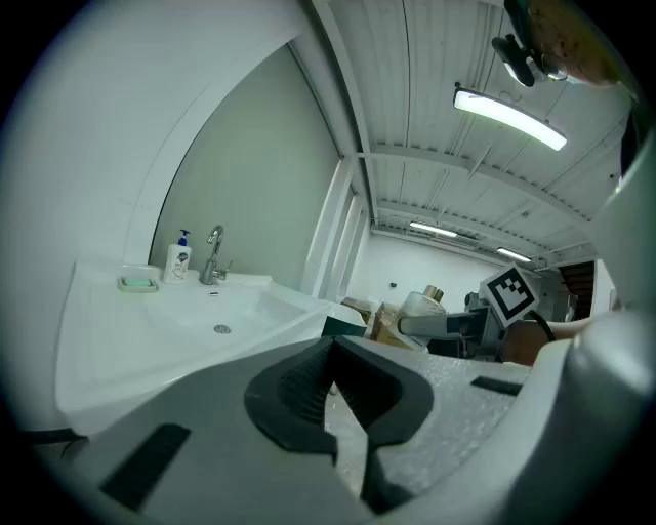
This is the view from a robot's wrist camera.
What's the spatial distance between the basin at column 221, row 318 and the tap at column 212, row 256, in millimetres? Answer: 279 mm.
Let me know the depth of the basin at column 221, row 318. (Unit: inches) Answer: 23.5 in.
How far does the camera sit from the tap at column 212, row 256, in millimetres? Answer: 587 mm.
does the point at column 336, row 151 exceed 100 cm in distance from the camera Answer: Yes.
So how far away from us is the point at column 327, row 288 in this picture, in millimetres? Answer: 2912 mm.
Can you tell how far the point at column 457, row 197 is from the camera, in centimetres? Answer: 240.2 cm.
